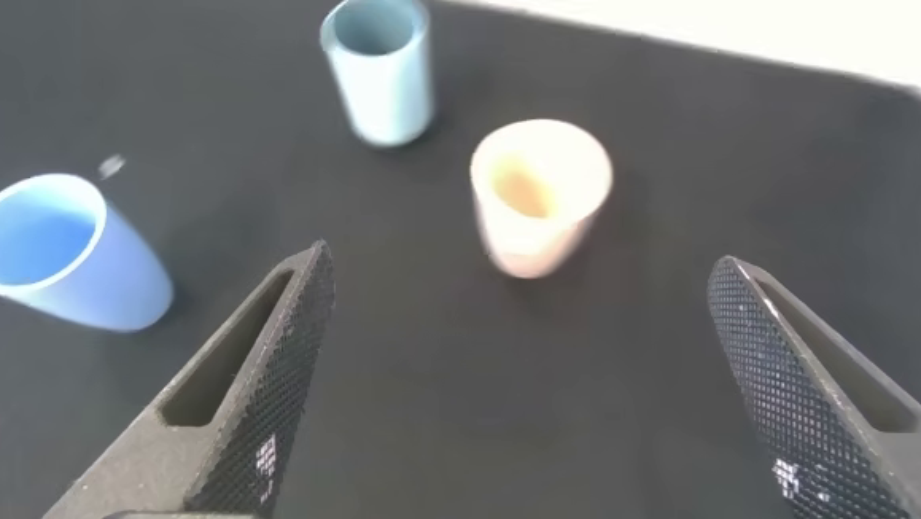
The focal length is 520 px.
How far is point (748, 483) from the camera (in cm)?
34.7
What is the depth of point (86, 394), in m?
0.362
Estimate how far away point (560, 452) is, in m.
0.352
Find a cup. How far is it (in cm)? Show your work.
Position in the image: (104, 276)
Edges: (56, 314), (97, 190)
Span in pixels = sqrt((97 - 56)^2 + (314 - 190)^2) = 131 px
Real span ≈ 8.0 cm
Depth = focal length * real span / span in pixels = 520 * 8.0 / 131 = 31.8 cm
